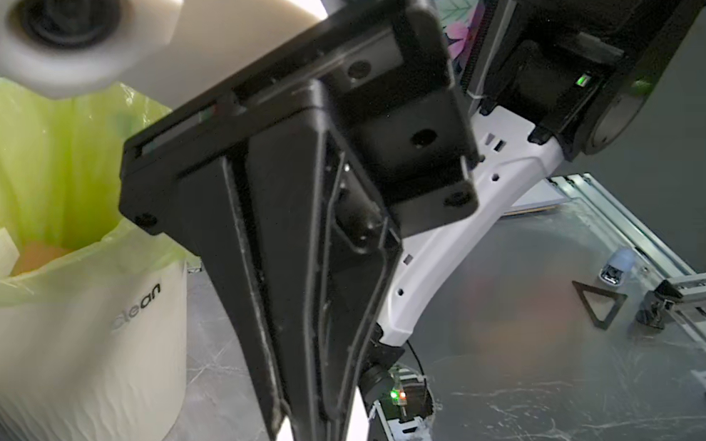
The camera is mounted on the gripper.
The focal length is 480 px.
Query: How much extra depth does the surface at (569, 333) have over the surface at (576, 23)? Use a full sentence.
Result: The distance from the camera to the surface at (569, 333) exceeds that to the surface at (576, 23) by 15.0 in.
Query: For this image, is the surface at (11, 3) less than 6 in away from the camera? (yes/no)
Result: Yes
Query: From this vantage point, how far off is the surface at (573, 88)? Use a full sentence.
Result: The distance between the lens and the surface at (573, 88) is 15.6 in.
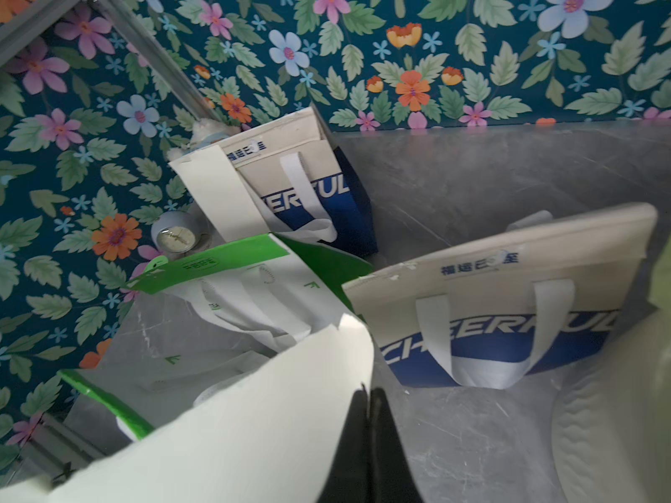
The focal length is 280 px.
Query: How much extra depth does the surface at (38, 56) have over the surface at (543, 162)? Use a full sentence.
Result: The distance from the camera to the surface at (38, 56) exceeds that to the surface at (543, 162) by 4.6 in.
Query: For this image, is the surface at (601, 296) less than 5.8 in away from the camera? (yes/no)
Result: No
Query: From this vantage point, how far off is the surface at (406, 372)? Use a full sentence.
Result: The distance between the lens and the surface at (406, 372) is 11.3 in.
